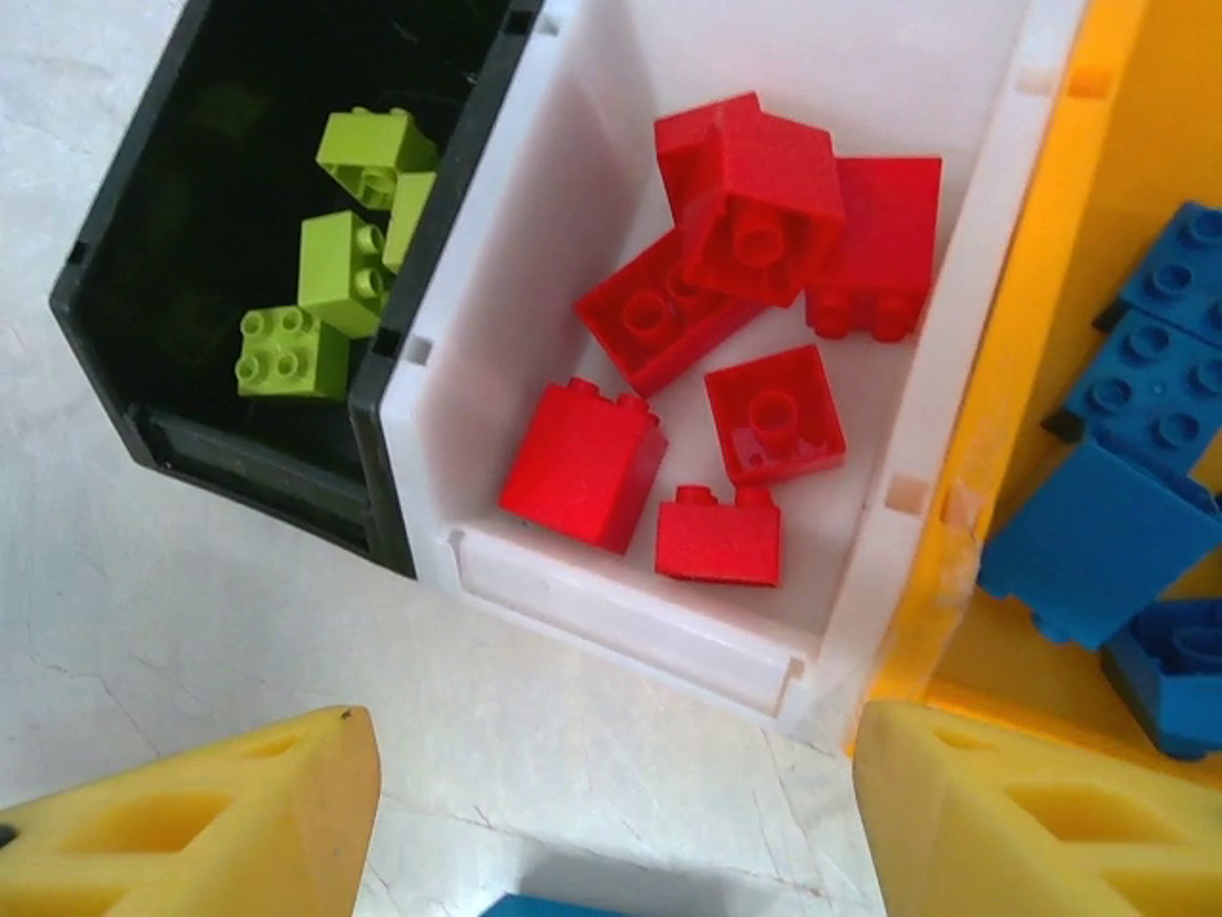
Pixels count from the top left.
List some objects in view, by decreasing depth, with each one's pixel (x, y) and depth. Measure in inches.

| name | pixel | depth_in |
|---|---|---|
| green toy brick | [289, 350] | 10.1 |
| green toy brick | [365, 151] | 9.9 |
| green toy brick | [344, 281] | 9.6 |
| green toy brick | [413, 191] | 9.5 |
| black plastic bin | [191, 224] | 9.4 |
| red toy brick | [653, 325] | 8.9 |
| red toy brick | [678, 138] | 8.5 |
| red toy brick | [585, 469] | 8.1 |
| red toy brick | [776, 417] | 8.1 |
| white plastic bin | [566, 188] | 8.0 |
| red toy brick | [877, 279] | 7.6 |
| red toy brick | [699, 537] | 7.6 |
| red toy brick | [764, 209] | 7.4 |
| blue toy brick | [1179, 281] | 7.3 |
| yellow plastic bin | [1135, 132] | 7.1 |
| blue toy brick | [1154, 384] | 7.1 |
| blue toy brick | [1165, 663] | 6.7 |
| blue toy brick | [1112, 528] | 6.3 |

